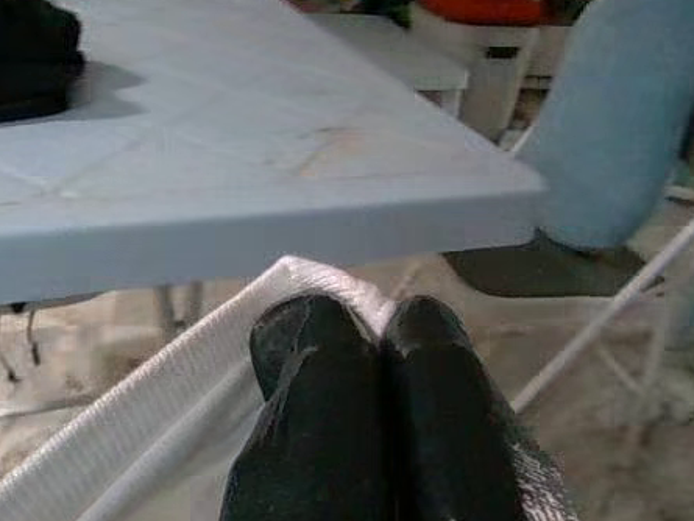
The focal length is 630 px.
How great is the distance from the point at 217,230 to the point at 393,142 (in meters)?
0.18

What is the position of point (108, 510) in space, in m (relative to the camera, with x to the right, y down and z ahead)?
(-0.035, 0.036, 0.088)

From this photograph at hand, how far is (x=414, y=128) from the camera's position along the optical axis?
510 mm

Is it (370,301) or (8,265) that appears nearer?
(370,301)

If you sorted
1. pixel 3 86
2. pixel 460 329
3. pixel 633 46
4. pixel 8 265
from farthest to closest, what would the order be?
pixel 633 46 → pixel 3 86 → pixel 8 265 → pixel 460 329

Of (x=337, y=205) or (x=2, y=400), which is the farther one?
(x=2, y=400)

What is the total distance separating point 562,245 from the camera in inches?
39.90

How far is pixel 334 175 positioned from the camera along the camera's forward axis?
416 millimetres

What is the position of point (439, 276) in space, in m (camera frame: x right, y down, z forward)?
(0.132, 0.024, 0.925)

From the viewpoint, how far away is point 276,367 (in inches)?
3.41

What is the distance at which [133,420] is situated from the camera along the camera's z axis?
91 millimetres

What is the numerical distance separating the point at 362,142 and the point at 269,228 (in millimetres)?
135

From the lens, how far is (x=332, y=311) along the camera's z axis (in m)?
0.09

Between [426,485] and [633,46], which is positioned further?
[633,46]

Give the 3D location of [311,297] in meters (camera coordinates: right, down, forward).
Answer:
(-0.006, 0.006, 0.096)

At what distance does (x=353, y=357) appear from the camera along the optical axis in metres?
0.08

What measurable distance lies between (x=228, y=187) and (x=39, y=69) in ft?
0.61

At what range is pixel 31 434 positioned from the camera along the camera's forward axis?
3.422 ft

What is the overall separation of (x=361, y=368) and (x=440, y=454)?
0.054 ft

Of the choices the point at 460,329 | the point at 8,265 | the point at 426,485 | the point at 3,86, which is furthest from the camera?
the point at 3,86

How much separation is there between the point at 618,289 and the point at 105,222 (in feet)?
2.58

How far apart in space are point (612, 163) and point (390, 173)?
67.4 cm

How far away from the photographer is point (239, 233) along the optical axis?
361 millimetres
